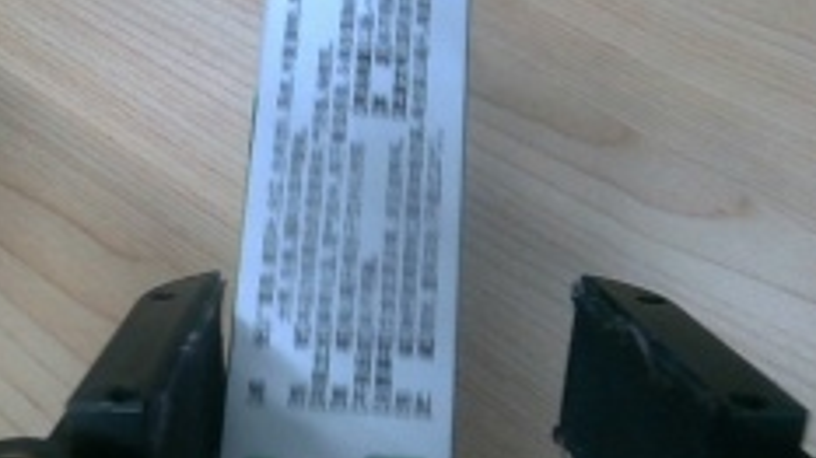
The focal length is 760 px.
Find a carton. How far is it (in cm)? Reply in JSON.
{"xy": [351, 284], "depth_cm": 9.1}
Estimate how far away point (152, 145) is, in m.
0.198
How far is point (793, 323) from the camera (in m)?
0.180
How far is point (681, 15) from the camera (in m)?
0.198
